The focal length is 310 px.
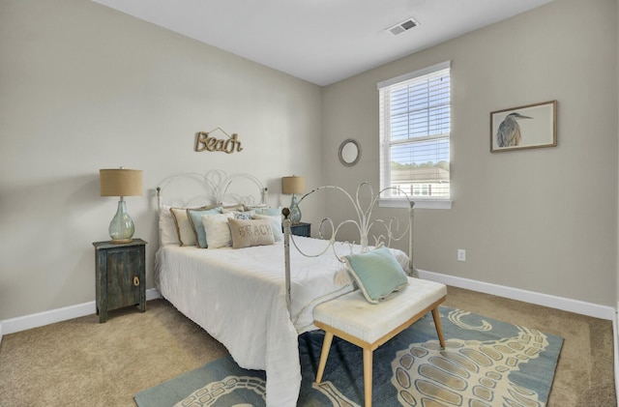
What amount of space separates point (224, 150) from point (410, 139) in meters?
2.28

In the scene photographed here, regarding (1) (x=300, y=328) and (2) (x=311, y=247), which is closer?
(1) (x=300, y=328)

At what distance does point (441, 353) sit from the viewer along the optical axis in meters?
2.06

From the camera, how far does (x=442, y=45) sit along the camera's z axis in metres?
3.51

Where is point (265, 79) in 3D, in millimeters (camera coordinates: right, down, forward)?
(-587, -1650, 4121)

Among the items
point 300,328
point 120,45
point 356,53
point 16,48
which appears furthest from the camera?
point 356,53

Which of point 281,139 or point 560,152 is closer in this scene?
point 560,152

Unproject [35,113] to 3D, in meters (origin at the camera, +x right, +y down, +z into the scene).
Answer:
(-2.25, -0.74, 2.54)

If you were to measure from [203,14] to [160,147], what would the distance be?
136 centimetres

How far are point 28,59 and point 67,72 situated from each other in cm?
25

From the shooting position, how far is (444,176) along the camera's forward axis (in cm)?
357

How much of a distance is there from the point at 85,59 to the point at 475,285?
4408mm

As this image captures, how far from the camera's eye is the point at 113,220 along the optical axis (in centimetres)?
275

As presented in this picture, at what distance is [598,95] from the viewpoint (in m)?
2.59

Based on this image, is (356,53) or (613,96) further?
(356,53)

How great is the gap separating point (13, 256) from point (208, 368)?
1.91m

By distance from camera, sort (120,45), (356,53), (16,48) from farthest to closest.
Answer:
1. (356,53)
2. (120,45)
3. (16,48)

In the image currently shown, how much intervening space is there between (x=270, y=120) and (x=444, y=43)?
2.28 metres

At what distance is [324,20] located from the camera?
3.06m

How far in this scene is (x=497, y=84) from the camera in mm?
3119

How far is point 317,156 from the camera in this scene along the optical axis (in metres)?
4.87

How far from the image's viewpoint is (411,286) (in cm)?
209

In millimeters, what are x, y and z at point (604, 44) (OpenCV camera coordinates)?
(2441, -1315, 2562)
